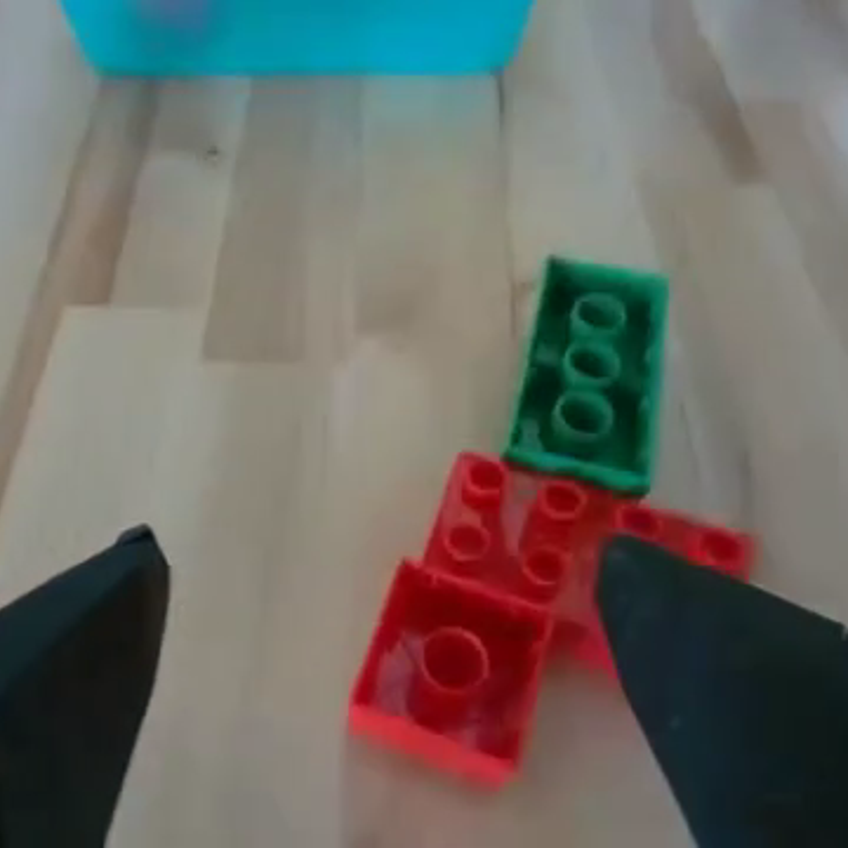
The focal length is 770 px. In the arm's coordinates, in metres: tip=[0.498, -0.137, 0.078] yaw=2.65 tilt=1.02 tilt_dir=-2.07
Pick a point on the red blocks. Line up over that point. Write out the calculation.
Red blocks: pixel (467, 637)
Going straight down, the gripper lands at: (368, 685)
Error right in the image ≈ 0.019 m
Error up in the image ≈ 0.008 m
Image right, in the arm's axes = (cos(yaw), sin(yaw)) = (cos(2.65), sin(2.65)) = (-0.882, 0.472)
Image up, in the arm's axes = (-sin(yaw), cos(yaw)) = (-0.472, -0.882)
Move = error right × image right + error up × image up = 0.019 × (-0.882, 0.472) + 0.008 × (-0.472, -0.882) = (-0.021, 0.002) m
Target = tip + move = (0.498, -0.137) + (-0.021, 0.002) = (0.477, -0.135) m
Length of the move = √((-0.021)² + 0.002²) = 0.021 m
Lined up to begin with (within 0.02 m)? 0.021 ≥ 0.02, so no
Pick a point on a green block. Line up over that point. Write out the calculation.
Green block: pixel (587, 363)
Going straight down, the gripper lands at: (368, 685)
Error right in the image ≈ 0.056 m
Error up in the image ≈ 0.074 m
Image right, in the arm's axes = (cos(yaw), sin(yaw)) = (cos(2.65), sin(2.65)) = (-0.882, 0.472)
Image up, in the arm's axes = (-sin(yaw), cos(yaw)) = (-0.472, -0.882)
Move = error right × image right + error up × image up = 0.056 × (-0.882, 0.472) + 0.074 × (-0.472, -0.882) = (-0.084, -0.039) m
Target = tip + move = (0.498, -0.137) + (-0.084, -0.039) = (0.414, -0.176) m
Length of the move = √((-0.084)² + (-0.039)²) = 0.093 m
Lined up to begin with (within 0.02 m)? 0.093 ≥ 0.02, so no
